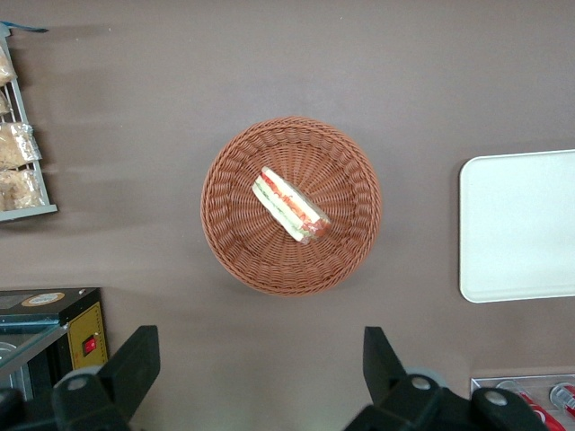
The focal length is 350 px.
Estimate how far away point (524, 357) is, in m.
0.659
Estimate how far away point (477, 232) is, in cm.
62.1
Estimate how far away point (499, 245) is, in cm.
62.5
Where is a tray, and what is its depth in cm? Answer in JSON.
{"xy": [516, 224], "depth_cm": 61.9}
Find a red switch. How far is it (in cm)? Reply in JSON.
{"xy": [90, 345], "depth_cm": 60.0}
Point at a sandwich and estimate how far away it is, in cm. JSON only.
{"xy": [289, 204], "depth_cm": 52.0}
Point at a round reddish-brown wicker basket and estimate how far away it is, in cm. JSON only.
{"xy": [350, 170], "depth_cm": 57.9}
